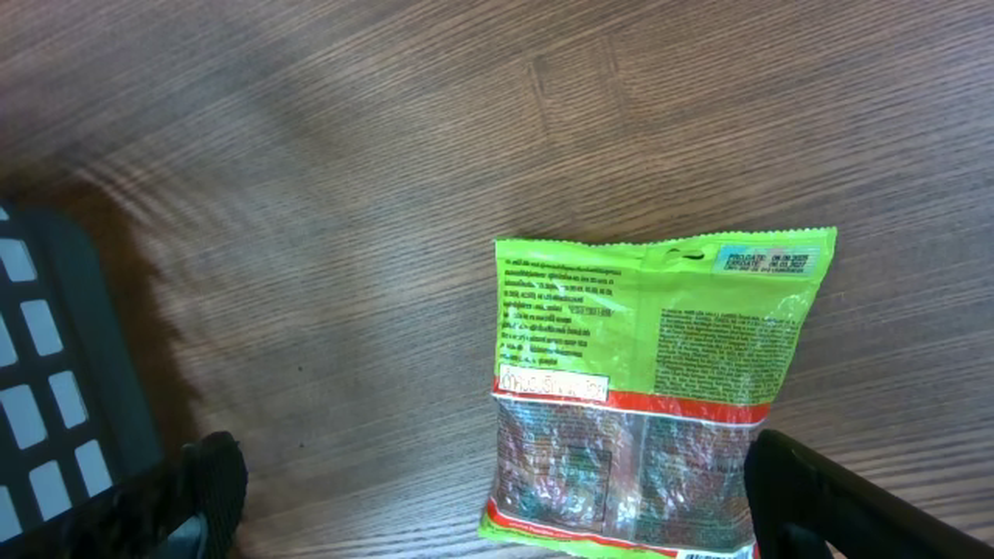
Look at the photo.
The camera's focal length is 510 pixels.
Looking at the gripper, is the bright green plastic snack bag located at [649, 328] off to its left or its right? right
In the direction the gripper is pointing, how far off is the bright green plastic snack bag, in centimeters? Just the number. 11.8
